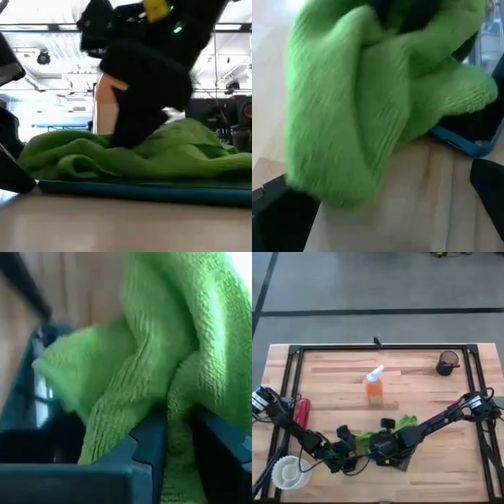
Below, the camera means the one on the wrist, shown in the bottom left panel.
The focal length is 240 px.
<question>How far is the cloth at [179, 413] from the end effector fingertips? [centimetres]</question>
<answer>Estimated at 1.3 centimetres.</answer>
